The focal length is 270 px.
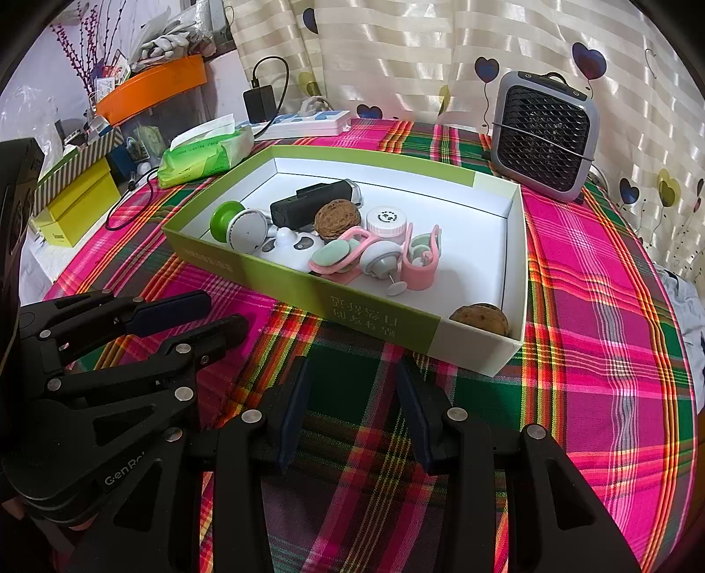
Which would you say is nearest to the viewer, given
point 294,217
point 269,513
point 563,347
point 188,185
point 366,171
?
point 269,513

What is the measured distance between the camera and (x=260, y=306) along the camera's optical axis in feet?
0.518

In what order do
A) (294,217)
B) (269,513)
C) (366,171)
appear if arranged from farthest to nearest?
(366,171) > (294,217) > (269,513)

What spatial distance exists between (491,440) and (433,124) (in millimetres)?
474

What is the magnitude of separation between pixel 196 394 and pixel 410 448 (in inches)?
3.51

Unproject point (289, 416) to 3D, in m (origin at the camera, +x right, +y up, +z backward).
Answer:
(-0.020, -0.038, -0.079)

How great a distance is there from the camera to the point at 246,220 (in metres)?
0.168

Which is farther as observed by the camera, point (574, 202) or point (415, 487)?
point (574, 202)

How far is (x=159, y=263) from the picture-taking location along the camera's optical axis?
196mm

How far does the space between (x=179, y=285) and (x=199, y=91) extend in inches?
20.89

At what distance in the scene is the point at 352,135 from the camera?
1.149 feet

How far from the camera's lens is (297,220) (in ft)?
0.570

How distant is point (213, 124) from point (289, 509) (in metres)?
0.408

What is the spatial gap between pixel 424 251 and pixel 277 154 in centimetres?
19.5

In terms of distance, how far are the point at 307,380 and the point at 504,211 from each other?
0.197 metres

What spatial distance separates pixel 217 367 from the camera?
0.133m

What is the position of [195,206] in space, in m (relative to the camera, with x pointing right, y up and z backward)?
(-0.130, 0.074, -0.190)

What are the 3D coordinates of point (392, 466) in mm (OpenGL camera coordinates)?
(18, -73, -99)

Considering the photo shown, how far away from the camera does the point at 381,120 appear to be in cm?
40.5

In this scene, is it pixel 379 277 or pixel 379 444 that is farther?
pixel 379 277

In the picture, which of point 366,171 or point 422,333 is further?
point 366,171

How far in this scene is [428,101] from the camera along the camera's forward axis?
0.353m

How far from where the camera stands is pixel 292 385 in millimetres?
94
